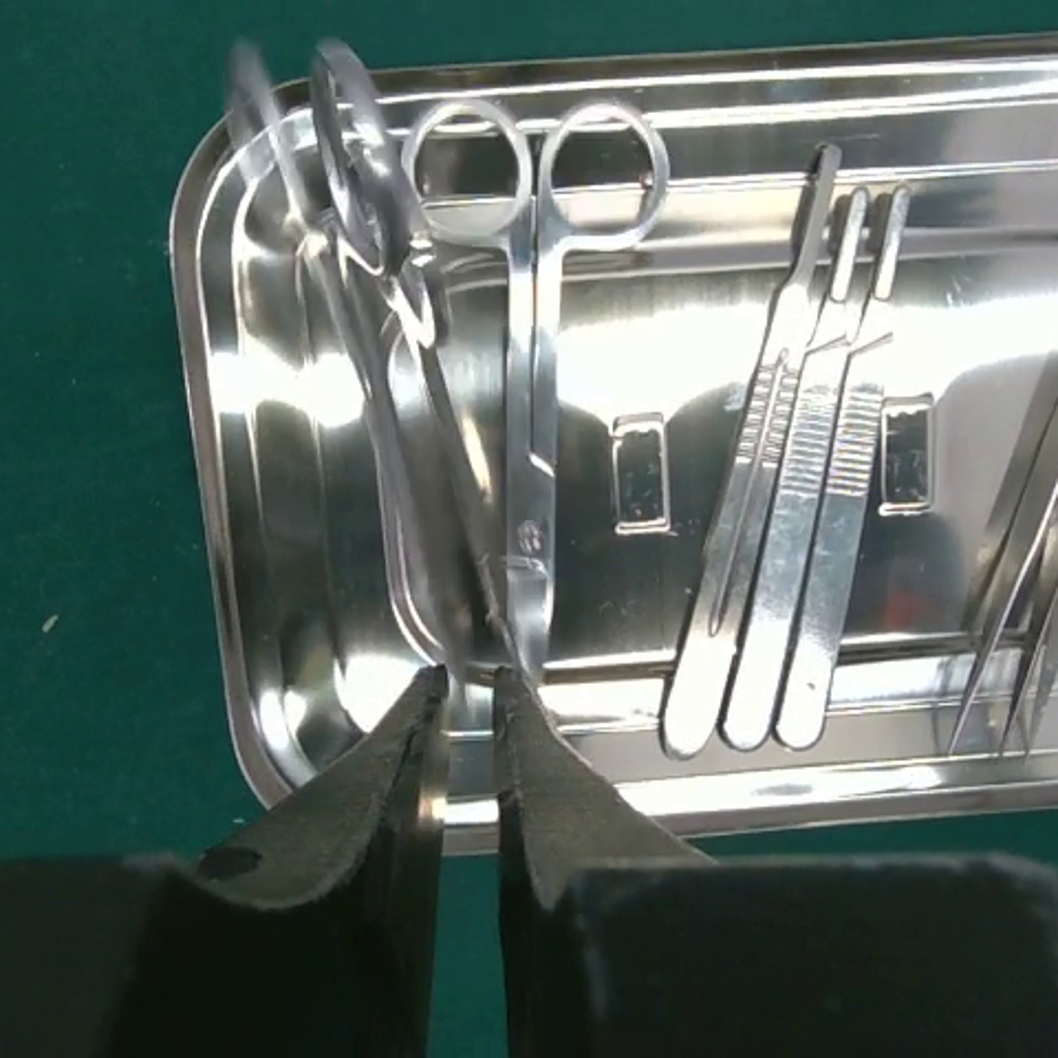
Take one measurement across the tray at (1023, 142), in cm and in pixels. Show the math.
Real size ≈ 17.1 cm
Opposite edges: (793, 51), (836, 821)
Apparent size = sqrt((836 - 793)^2 + (821 - 51)^2) = 771 px
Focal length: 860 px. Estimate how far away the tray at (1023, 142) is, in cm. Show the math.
Distance from the camera = focal length * real size / apparent size = 860 * 17.1 / 771 = 19.1 cm
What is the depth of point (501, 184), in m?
0.18
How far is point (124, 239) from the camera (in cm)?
17.9
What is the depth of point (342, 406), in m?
0.19
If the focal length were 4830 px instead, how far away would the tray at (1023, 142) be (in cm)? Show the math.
Distance from the camera = focal length * real size / apparent size = 4830 * 17.1 / 771 = 107.1 cm
